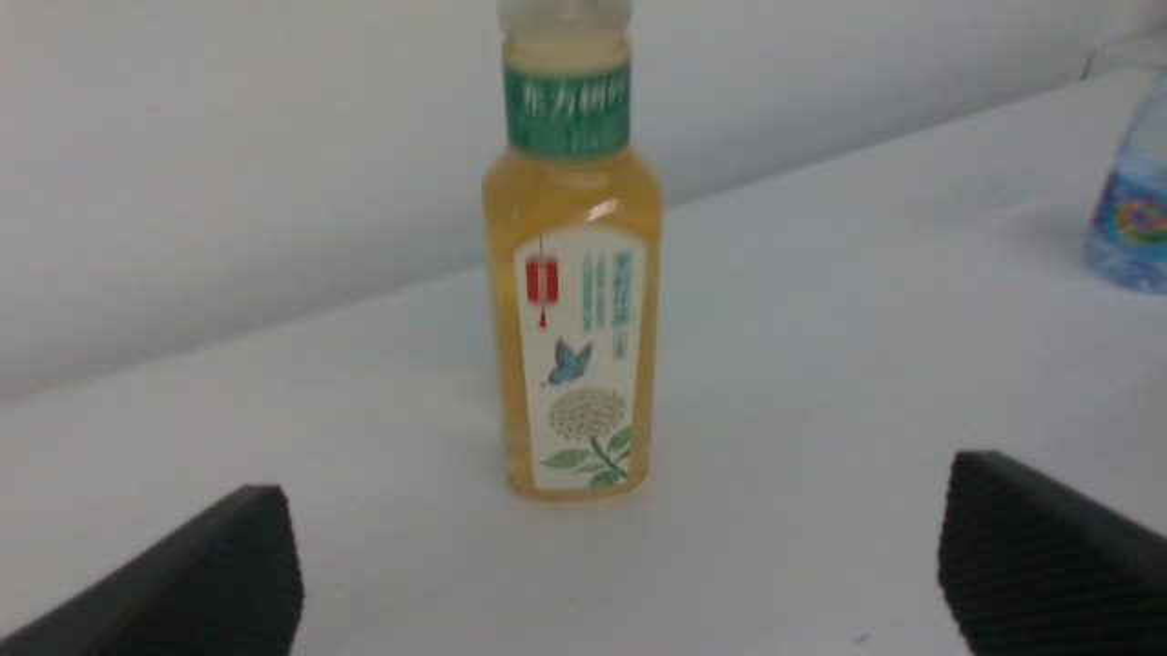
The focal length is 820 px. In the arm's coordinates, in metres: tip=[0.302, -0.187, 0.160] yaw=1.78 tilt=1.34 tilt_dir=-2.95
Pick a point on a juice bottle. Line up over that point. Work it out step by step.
Juice bottle: pixel (568, 272)
Where the gripper would land: below the picture
Error right in the picture ≈ -0.007 m
Error up in the picture ≈ 0.154 m
Picture right, in the arm's axes = (cos(yaw), sin(yaw)) = (cos(1.78), sin(1.78)) = (-0.208, 0.978)
Picture up, in the arm's axes = (-sin(yaw), cos(yaw)) = (-0.978, -0.208)
Move = error right * picture right + error up * picture up = -0.007 * (-0.208, 0.978) + 0.154 * (-0.978, -0.208) = (-0.149, -0.039) m
Goal = tip + move = (0.302, -0.187) + (-0.149, -0.039) = (0.153, -0.226) m
Distance to move = sqrt((-0.149)^2 + (-0.039)^2) = 0.154 m
Already lined up (within 0.02 m)? 0.154 >= 0.02, so no
